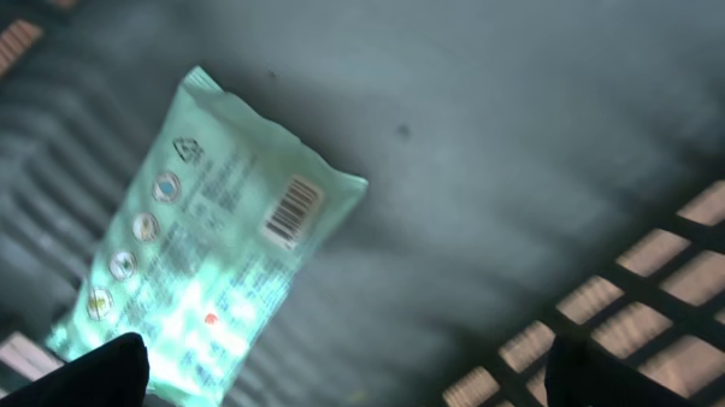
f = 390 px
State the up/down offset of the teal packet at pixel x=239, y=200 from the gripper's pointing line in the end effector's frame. up by 8 mm
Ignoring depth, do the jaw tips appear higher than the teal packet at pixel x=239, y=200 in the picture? no
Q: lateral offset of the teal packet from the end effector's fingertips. left by 41 mm
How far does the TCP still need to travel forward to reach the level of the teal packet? 77 mm
